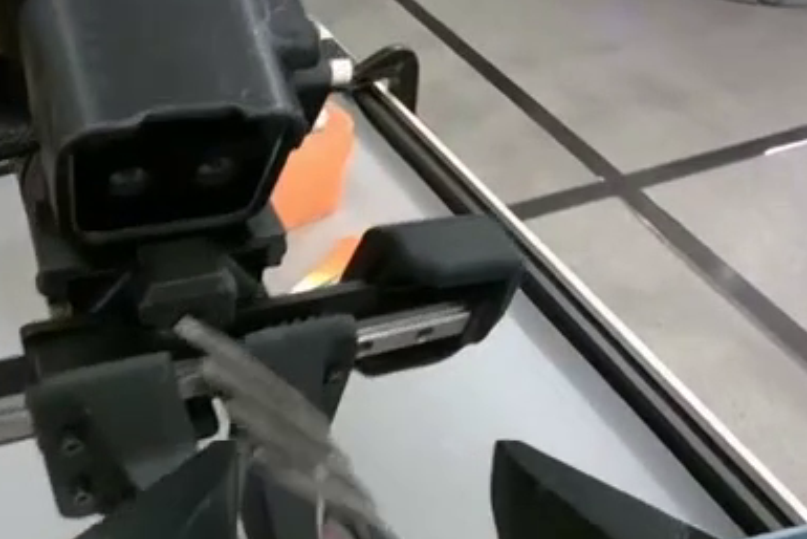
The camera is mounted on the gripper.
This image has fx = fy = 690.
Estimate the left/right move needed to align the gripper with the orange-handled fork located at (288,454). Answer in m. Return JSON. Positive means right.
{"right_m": -0.017}
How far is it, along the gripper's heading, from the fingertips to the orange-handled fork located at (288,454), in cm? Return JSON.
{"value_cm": 4.0}
